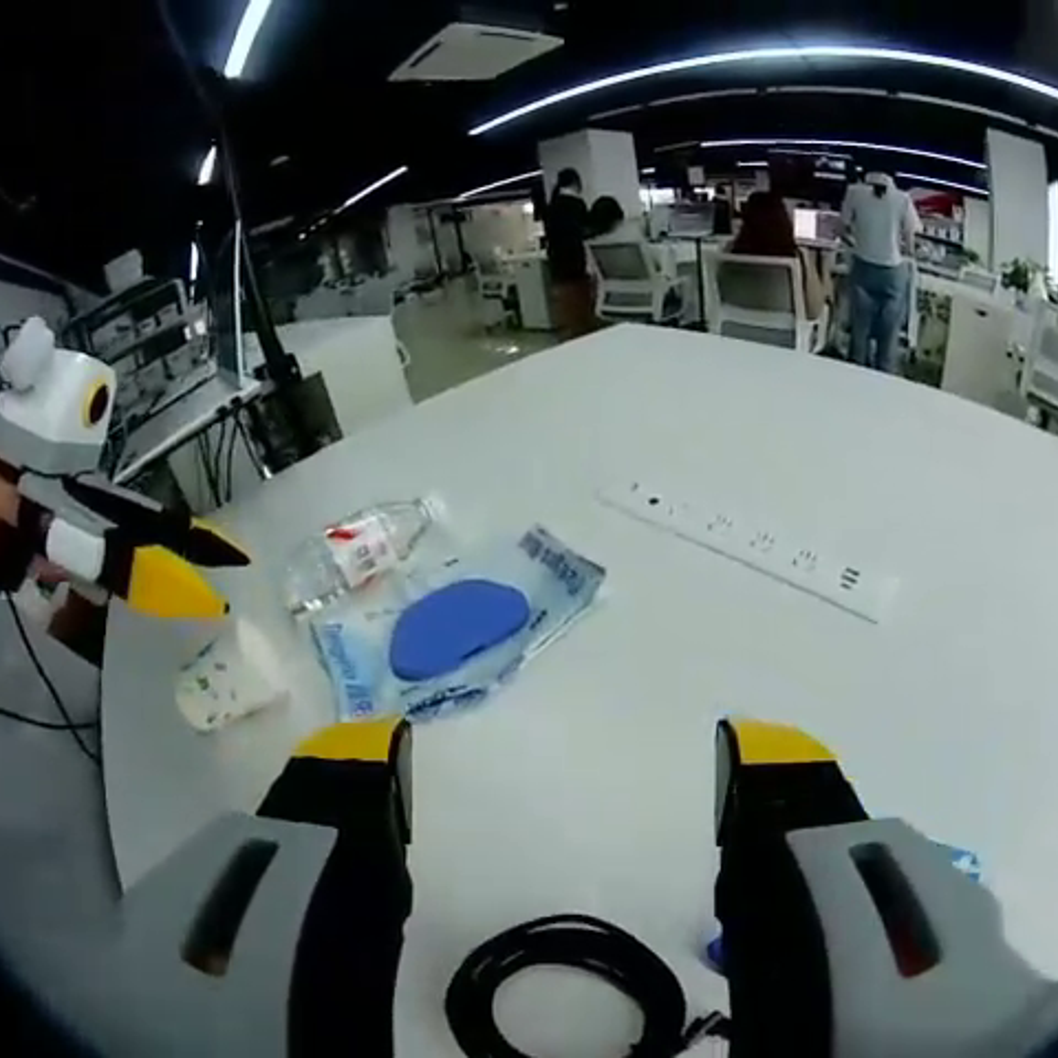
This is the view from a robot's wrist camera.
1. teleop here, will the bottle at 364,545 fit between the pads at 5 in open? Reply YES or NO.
YES
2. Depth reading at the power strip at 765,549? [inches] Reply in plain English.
About 14.3 in.
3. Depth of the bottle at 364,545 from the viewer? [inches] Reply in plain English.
Maybe 14.7 in.
